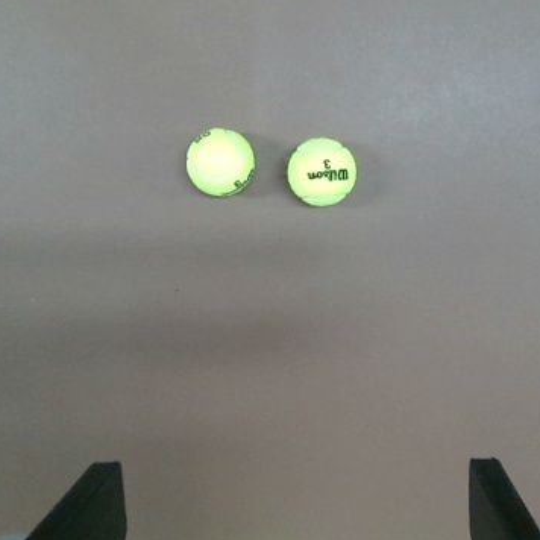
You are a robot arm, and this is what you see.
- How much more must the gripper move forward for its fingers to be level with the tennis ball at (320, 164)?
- 414 mm
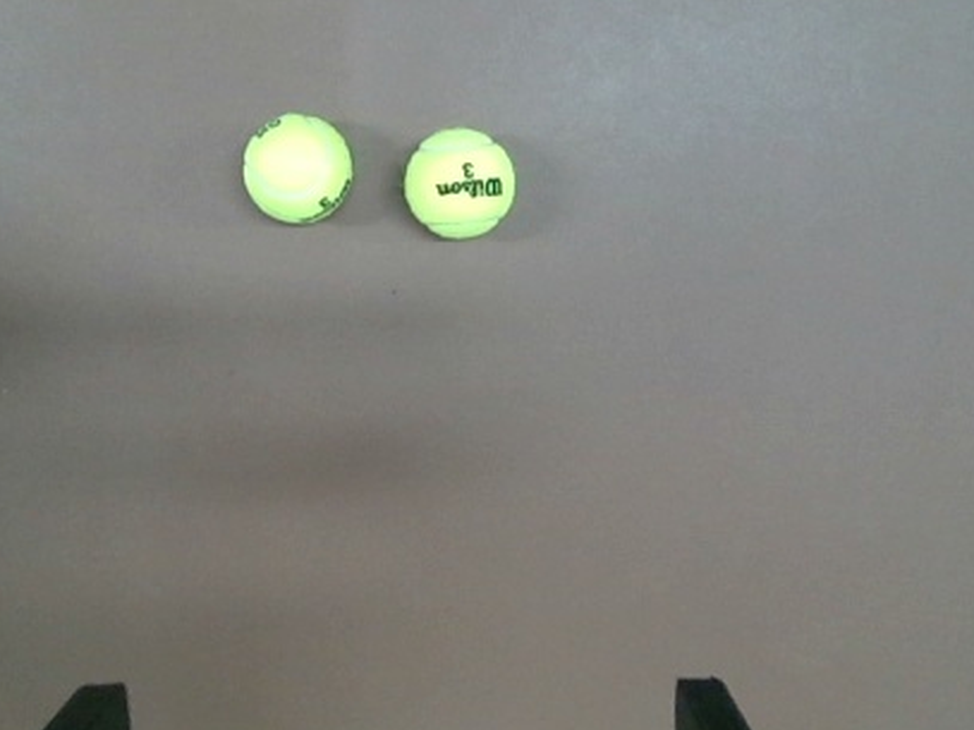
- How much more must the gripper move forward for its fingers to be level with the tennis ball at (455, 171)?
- 407 mm
